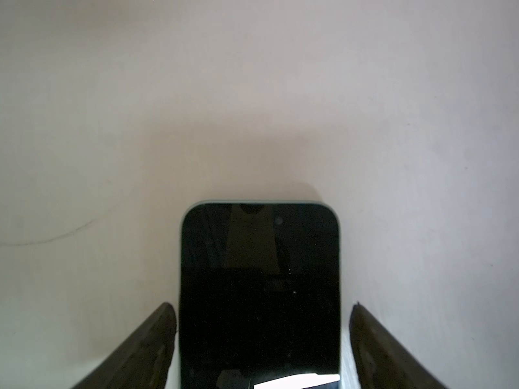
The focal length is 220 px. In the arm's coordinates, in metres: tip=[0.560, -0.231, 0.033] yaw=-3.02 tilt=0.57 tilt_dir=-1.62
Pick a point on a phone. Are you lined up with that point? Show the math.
Phone: at (258, 320)
Going straight down, the gripper lands at: (262, 311)
Gap right in the image ≈ -0.001 m
Gap up in the image ≈ -0.004 m
Image right, in the arm's axes = (cos(yaw), sin(yaw)) = (cos(-3.02), sin(-3.02)) = (-0.993, -0.121)
Image up, in the arm's axes = (-sin(yaw), cos(yaw)) = (0.121, -0.993)
Move = gap right × image right + gap up × image up = -0.001 × (-0.993, -0.121) + (-0.004) × (0.121, -0.993) = (0.001, 0.004) m
Target = tip + move = (0.560, -0.231) + (0.001, 0.004) = (0.561, -0.227) m
Distance to move = √(0.001² + 0.004²) = 0.004 m
Lined up (within 0.02 m)? 0.004 < 0.02, so yes
